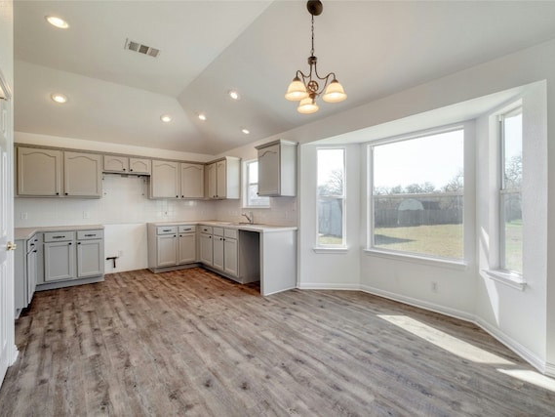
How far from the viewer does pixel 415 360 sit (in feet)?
7.34

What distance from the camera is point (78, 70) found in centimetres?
384

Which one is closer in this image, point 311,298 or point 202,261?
point 311,298

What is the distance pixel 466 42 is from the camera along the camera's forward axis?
87.8 inches

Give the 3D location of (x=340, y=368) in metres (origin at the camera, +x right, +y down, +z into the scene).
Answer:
(0.50, 1.27, 2.15)

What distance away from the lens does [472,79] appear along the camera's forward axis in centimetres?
242

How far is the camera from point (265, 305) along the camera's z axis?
357 cm

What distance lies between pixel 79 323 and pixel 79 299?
38.6 inches

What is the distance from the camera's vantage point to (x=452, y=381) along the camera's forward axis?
6.47 ft

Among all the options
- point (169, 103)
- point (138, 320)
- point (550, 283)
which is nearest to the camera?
point (550, 283)

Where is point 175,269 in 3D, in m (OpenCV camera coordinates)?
(-2.04, 1.21, 5.53)

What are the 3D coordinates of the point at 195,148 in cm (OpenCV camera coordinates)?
(-183, -133, 617)

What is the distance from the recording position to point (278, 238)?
4.12m

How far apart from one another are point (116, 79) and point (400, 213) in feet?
14.9

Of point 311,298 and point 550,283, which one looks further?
point 311,298

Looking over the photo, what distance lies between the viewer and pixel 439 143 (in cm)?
332

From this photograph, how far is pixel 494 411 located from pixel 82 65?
5.45 meters

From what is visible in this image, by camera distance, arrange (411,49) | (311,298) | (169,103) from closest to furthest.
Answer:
(411,49) → (311,298) → (169,103)

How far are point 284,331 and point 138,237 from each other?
4.03m

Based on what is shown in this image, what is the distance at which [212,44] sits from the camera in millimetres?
3218

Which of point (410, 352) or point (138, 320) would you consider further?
point (138, 320)

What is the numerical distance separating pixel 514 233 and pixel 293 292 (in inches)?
107

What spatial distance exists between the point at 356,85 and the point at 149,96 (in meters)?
3.44
